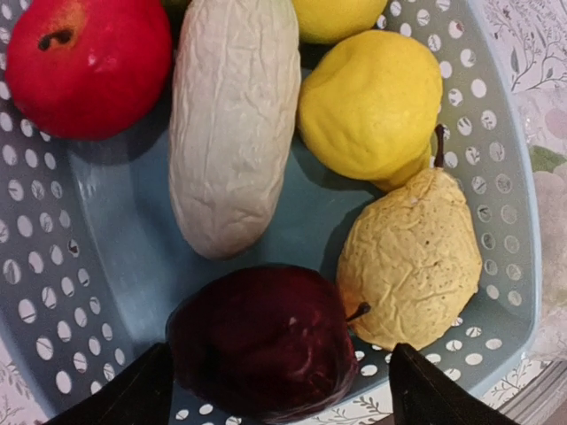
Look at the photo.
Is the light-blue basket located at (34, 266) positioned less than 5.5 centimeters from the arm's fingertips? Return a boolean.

False

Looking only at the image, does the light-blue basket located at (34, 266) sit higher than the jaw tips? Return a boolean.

True.

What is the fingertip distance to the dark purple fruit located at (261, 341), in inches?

About 0.4 inches.

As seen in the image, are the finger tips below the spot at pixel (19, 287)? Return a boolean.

True.

